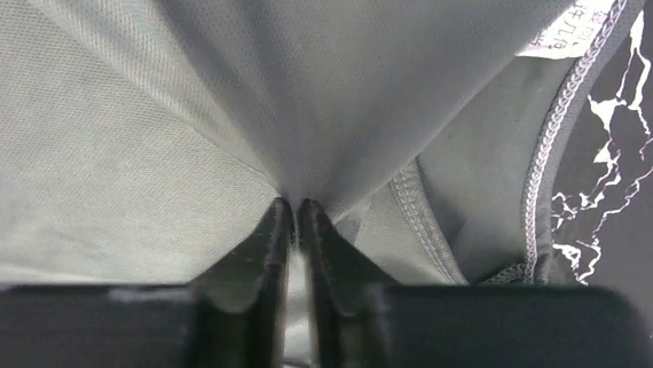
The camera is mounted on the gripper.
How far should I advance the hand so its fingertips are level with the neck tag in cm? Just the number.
3.6
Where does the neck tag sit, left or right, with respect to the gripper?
right
